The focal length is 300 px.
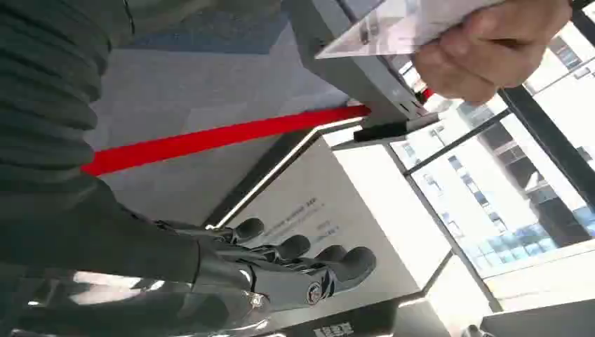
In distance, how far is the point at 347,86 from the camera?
1158 millimetres

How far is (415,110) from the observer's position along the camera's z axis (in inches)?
43.13

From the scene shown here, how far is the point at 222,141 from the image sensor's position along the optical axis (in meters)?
0.75
